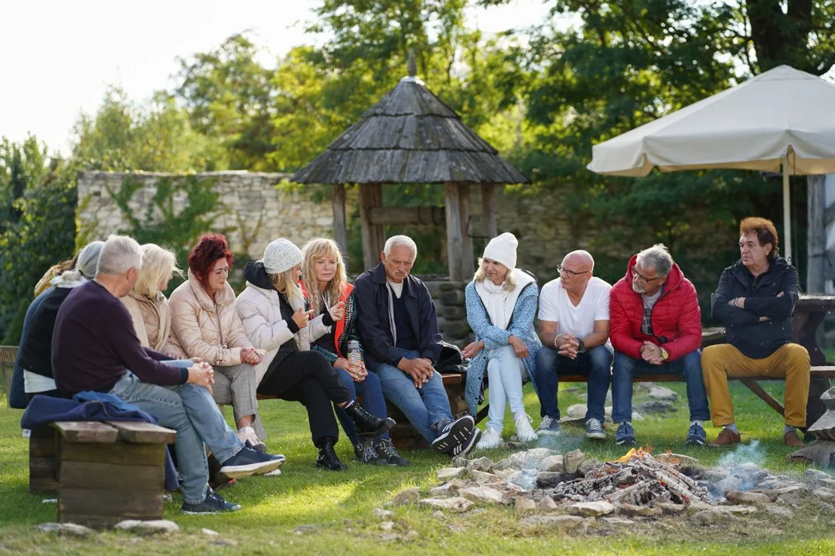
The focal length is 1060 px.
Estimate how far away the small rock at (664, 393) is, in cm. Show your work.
Opposite edges: (648, 391), (677, 395)
Physical span ≈ 26.6 cm
Apparent span = √((677 - 648)² + (395 - 391)²) = 29 px
Distance from the camera = focal length · physical span / apparent span = 1060 · 26.6 / 29 = 972.3 cm
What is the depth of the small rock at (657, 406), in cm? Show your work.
Opposite edges: (638, 410), (676, 408)
Physical span ≈ 33.4 cm
Apparent span = √((676 - 638)² + (410 - 408)²) = 38 px
Distance from the camera = focal length · physical span / apparent span = 1060 · 33.4 / 38 = 931.7 cm
